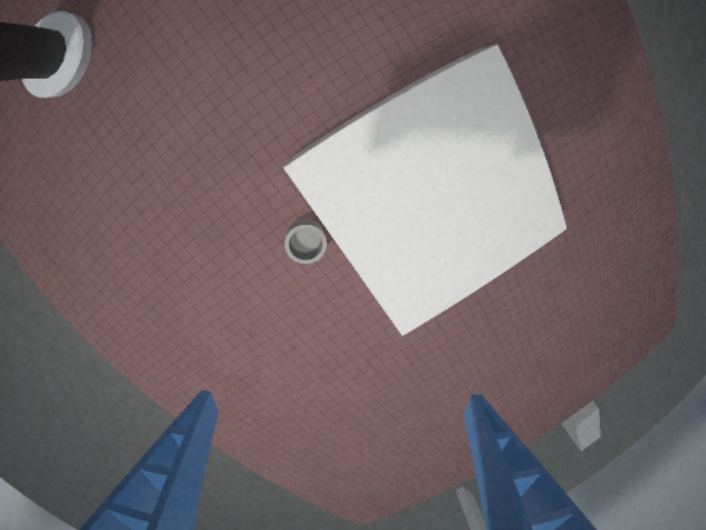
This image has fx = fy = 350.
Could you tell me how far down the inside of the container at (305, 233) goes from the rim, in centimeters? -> 1.8
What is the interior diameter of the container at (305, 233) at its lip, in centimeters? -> 3.2
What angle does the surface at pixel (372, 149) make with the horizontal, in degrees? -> 0
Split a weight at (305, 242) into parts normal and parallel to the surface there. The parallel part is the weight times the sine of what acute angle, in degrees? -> 0
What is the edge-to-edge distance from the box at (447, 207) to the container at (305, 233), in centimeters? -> 0.7
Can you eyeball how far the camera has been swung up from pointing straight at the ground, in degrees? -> 26
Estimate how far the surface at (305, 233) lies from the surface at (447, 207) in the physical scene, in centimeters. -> 13.9
